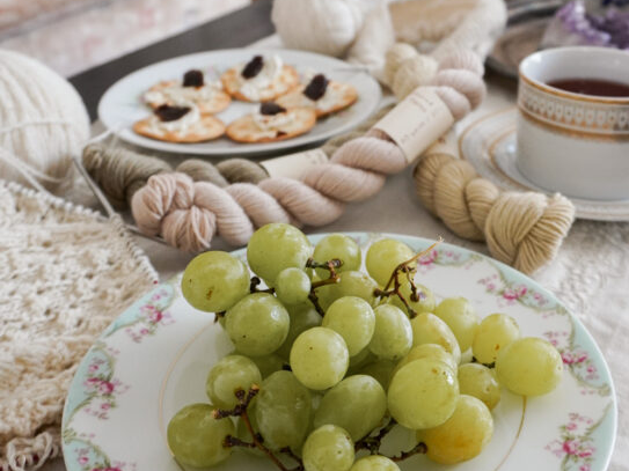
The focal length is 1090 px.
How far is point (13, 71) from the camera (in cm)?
57.0
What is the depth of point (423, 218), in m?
0.574
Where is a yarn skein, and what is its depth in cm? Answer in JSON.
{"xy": [291, 197], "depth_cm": 54.0}
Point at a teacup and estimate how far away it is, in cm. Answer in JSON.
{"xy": [599, 120], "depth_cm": 55.4}
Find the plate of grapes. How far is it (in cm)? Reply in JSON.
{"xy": [341, 422], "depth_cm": 39.1}
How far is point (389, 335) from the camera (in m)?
0.408
